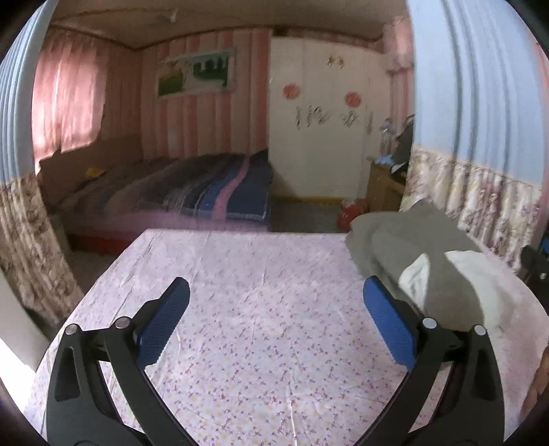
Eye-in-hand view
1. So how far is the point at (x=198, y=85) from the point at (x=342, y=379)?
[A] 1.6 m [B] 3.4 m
B
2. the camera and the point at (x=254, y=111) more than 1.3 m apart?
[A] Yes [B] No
A
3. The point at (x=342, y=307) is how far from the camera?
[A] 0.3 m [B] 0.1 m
A
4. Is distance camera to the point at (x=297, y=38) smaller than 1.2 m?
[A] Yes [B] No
B
